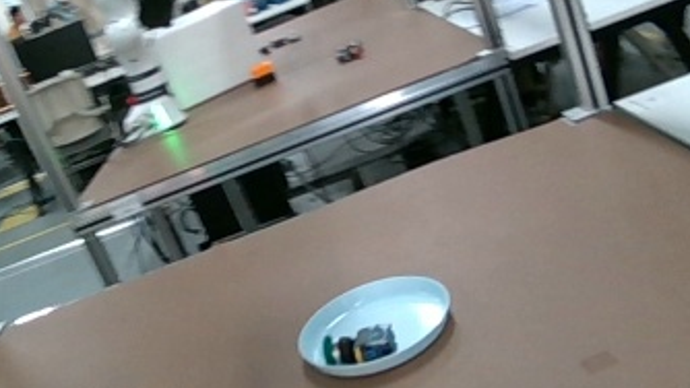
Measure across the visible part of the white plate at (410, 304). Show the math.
Actual span ≈ 18.2 cm
Opposite edges: (300, 353), (449, 303)
Span in the image = sqrt((449 - 300)^2 + (353 - 303)^2) = 157 px
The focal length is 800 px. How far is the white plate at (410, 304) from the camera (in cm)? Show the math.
Distance from the camera = focal length * actual span / span in the image = 800 * 18.2 / 157 = 92.7 cm
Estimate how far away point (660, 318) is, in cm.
77.0
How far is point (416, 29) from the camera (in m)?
2.666
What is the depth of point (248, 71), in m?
2.837
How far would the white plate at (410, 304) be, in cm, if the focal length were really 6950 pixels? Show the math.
Distance from the camera = focal length * actual span / span in the image = 6950 * 18.2 / 157 = 805.7 cm
